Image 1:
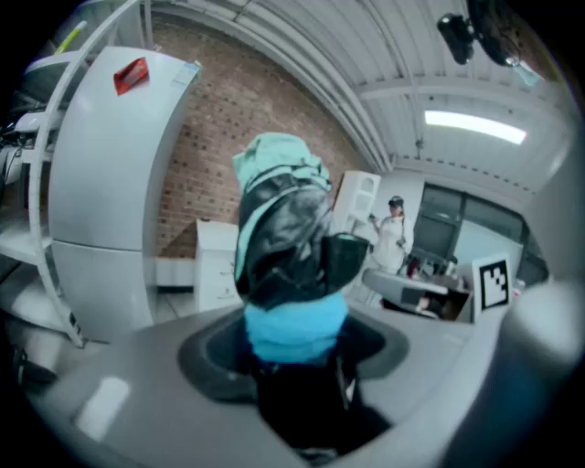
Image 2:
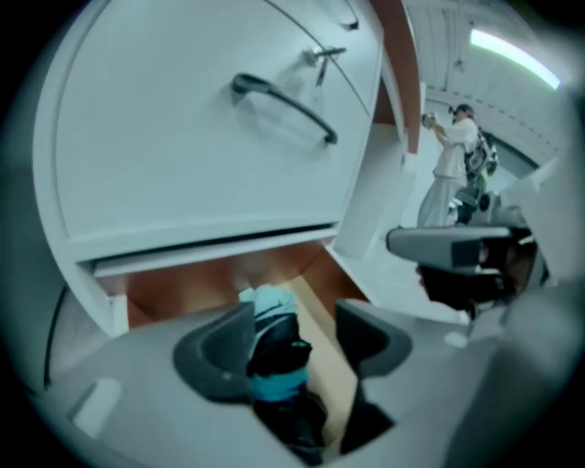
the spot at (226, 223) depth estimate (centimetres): 9.1
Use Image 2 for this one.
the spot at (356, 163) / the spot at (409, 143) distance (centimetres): 78.2
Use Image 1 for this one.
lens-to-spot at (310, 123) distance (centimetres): 138.5
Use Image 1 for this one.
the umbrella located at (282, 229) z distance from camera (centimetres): 6.5
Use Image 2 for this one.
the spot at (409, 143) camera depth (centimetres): 56.5
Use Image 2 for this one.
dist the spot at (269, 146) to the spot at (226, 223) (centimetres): 6.3
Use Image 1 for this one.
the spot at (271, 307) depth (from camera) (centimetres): 6.3
